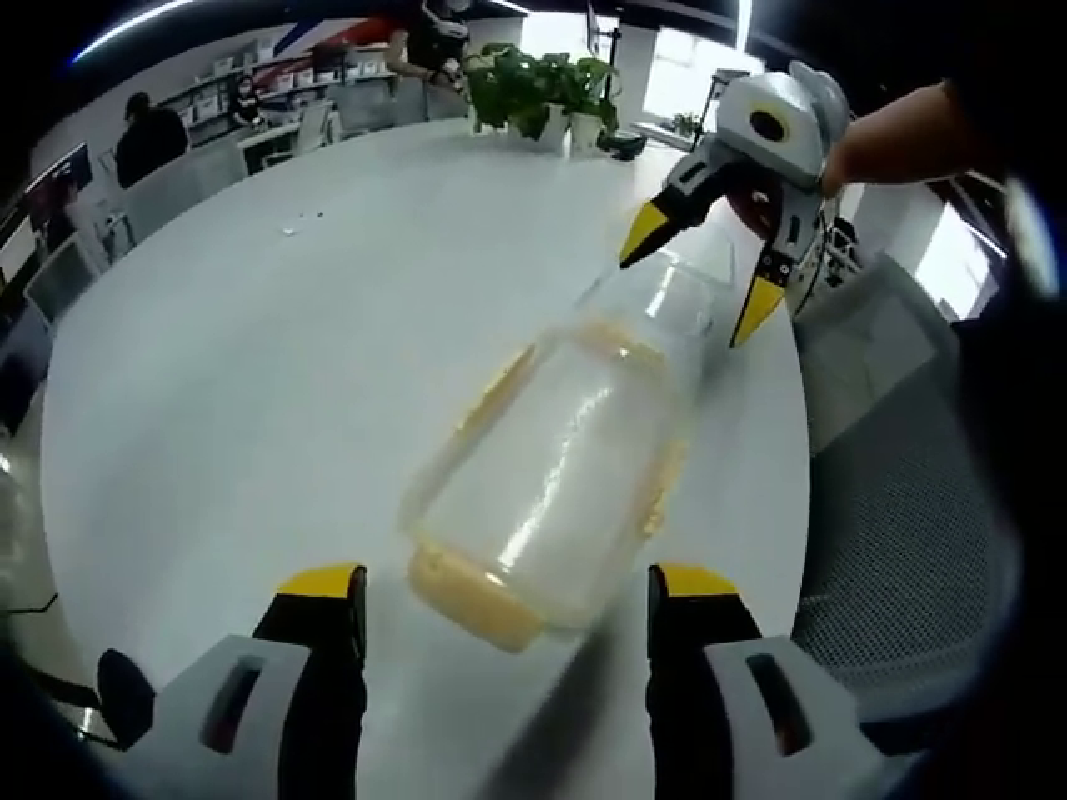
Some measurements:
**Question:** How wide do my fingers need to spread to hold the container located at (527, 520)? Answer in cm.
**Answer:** About 12.0 cm.

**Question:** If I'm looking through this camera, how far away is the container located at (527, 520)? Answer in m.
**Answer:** It's about 0.163 m away.

